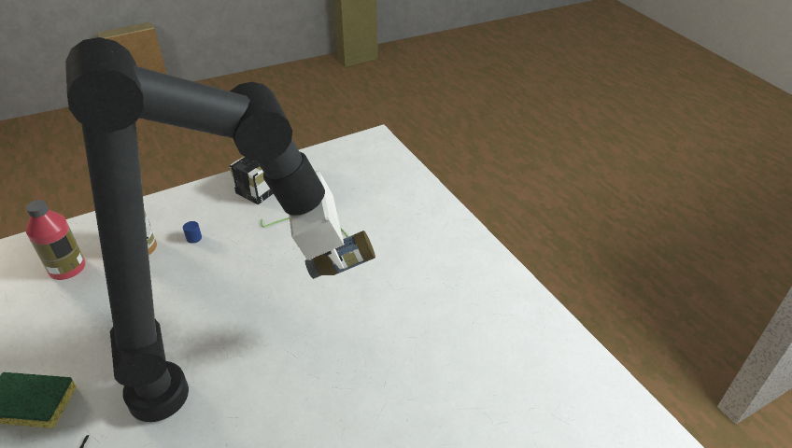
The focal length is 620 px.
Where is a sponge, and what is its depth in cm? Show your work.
Position in the image: (34, 399)
Endpoints: (34, 425), (38, 375)
Apparent span = √((38 − 34)² + (425 − 375)²) = 50 px
True span ≈ 7.6 cm
Distance = focal length × true span ÷ apparent span = 620 × 7.6 ÷ 50 = 94.2 cm
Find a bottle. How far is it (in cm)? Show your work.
Position in the image: (347, 256)
Endpoints: (307, 270), (370, 243)
Apparent span = √((370 − 307)² + (270 − 243)²) = 69 px
True span ≈ 9.8 cm
Distance = focal length × true span ÷ apparent span = 620 × 9.8 ÷ 69 = 88.1 cm
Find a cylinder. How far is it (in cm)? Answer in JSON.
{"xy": [191, 231], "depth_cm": 116.1}
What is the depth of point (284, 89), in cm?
332.3
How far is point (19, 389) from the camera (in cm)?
91.0
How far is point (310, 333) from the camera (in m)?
1.018
